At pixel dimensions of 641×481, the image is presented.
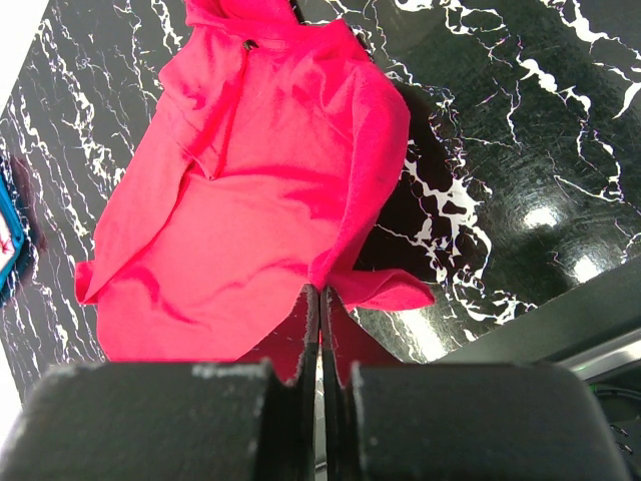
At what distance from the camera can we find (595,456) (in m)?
0.029

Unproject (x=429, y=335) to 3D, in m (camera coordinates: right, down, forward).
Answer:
(0.082, 0.071, 0.308)

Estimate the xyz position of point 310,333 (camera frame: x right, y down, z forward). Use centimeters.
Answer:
(-0.3, 2.2, 9.8)

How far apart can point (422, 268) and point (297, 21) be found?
24.6cm

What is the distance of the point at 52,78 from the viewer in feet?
1.954

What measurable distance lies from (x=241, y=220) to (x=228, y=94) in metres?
0.126

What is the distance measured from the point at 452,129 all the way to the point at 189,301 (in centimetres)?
33.5

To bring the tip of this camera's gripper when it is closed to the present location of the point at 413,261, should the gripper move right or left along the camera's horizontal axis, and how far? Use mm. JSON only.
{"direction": "right", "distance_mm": 72}

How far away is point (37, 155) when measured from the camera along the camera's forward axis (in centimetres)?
63.8

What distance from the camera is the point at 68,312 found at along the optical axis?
61.4 cm

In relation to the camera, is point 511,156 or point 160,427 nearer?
point 160,427

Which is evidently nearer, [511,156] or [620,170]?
[620,170]

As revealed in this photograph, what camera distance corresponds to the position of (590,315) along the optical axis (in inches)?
9.89

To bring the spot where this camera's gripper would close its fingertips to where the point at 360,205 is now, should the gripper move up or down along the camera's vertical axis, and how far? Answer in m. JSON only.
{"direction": "up", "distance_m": 0.038}

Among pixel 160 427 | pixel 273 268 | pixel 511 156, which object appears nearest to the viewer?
pixel 160 427

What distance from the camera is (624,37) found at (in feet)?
0.762

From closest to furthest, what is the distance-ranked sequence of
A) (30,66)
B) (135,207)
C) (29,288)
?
1. (135,207)
2. (30,66)
3. (29,288)

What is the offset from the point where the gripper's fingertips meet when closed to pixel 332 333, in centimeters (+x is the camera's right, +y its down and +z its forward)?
(0.4, 0.2, -5.2)

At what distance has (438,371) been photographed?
0.034 metres

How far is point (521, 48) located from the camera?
0.856ft

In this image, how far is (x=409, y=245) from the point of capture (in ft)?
1.023

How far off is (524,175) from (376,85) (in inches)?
4.66

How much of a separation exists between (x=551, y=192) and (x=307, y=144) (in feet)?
0.655

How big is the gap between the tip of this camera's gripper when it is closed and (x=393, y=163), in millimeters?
99

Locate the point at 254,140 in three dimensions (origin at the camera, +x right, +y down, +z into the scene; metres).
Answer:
(-0.069, -0.102, 0.386)

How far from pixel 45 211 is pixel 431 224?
0.633 metres
